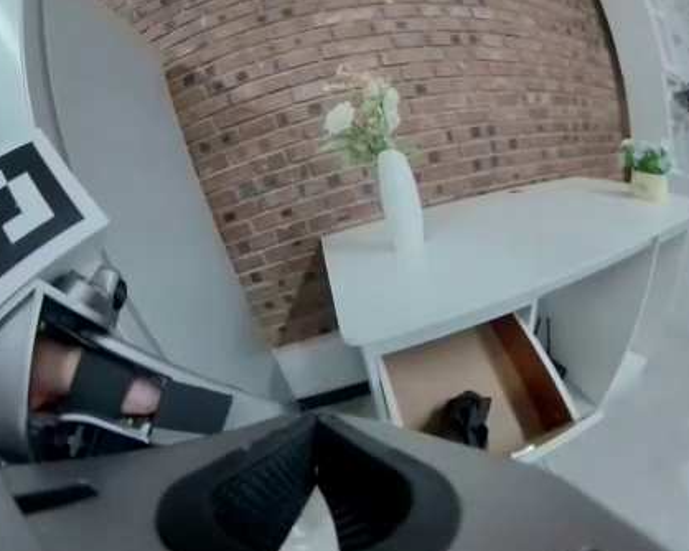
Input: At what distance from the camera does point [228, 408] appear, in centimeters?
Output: Around 8.2 centimeters.
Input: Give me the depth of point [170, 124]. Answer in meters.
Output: Around 0.531 meters.
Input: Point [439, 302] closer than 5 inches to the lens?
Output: Nope.
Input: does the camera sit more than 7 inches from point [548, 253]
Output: Yep.
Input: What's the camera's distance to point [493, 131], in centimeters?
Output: Around 81.4 centimeters.
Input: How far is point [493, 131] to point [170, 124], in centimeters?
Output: Around 107.6 centimeters.
